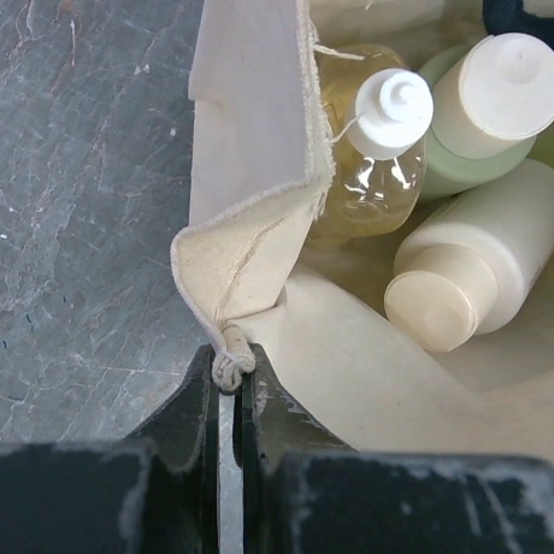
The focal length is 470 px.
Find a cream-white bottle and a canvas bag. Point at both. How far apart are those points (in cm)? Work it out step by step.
Cream-white bottle: pixel (469, 265), depth: about 22.9 cm
Canvas bag: pixel (530, 388), depth: about 21.0 cm
Gap in the image plane: about 5.9 cm
Depth gap = 22.9 - 21.0 = 1.9 cm
Distance = sqrt(gap in the image plane^2 + depth gap^2) = sqrt(5.9^2 + 1.9^2) = 6.2 cm
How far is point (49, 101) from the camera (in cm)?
35.4
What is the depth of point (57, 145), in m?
0.355
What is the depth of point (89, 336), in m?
0.360
